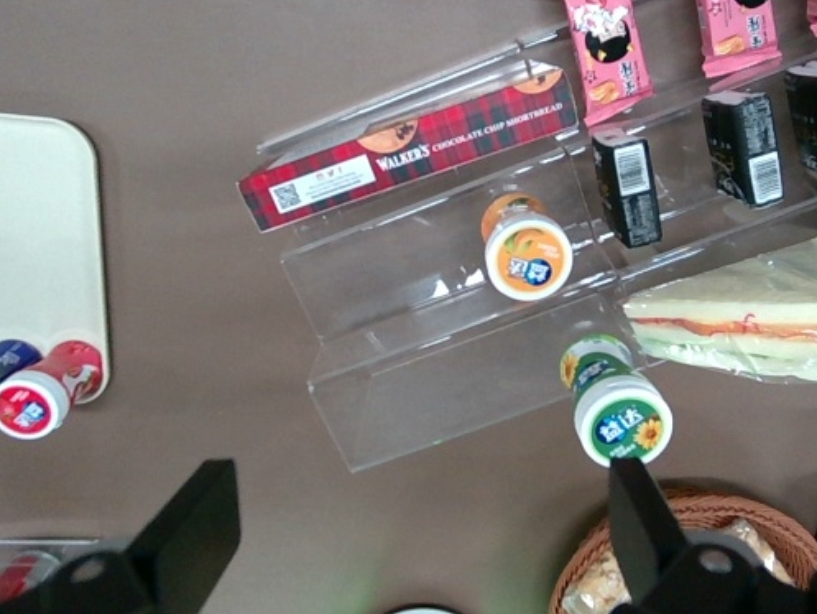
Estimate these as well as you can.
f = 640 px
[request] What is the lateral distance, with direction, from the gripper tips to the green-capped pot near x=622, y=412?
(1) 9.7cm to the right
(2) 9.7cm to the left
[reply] 1
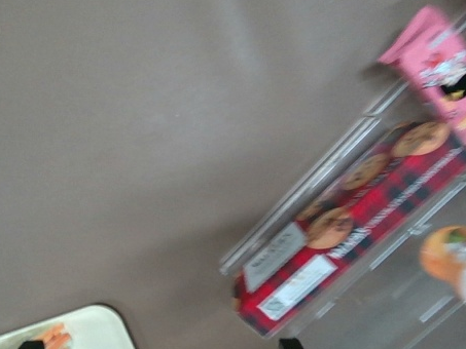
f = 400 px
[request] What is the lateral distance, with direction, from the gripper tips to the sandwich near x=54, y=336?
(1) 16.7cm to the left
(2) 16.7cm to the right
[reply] 1
